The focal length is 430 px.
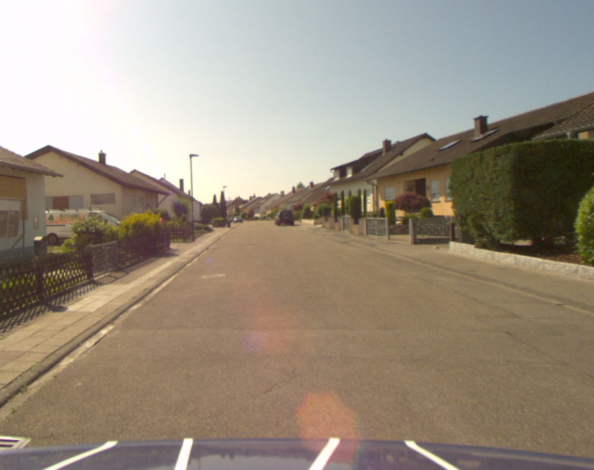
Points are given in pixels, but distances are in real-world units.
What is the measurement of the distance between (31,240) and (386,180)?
28034 mm

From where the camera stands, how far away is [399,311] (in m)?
7.86

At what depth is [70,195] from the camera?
26.7 m

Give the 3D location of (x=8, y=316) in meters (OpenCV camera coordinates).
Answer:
(-4.86, 1.40, 6.38)

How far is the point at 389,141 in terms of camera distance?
52890 millimetres

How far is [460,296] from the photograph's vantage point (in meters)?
9.35

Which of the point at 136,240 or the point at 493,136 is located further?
the point at 493,136

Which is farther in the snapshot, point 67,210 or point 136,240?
point 67,210

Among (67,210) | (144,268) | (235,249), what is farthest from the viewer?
(67,210)

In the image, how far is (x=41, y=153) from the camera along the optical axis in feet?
84.8

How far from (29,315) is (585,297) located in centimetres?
968

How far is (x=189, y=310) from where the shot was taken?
24.8 feet

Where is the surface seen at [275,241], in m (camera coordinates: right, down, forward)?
(-1.56, 0.35, 24.80)

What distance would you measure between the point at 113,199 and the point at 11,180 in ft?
38.8

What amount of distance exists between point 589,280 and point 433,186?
2145 cm

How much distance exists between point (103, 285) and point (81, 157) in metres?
25.1

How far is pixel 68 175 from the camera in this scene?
26640 mm

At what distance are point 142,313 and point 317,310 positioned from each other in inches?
120

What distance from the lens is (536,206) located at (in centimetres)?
1206

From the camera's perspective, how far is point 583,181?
40.1ft

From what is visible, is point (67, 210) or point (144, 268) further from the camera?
point (67, 210)

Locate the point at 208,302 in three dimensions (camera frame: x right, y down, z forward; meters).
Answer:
(-1.80, 1.31, 8.24)

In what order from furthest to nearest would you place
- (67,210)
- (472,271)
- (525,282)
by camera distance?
(67,210)
(472,271)
(525,282)
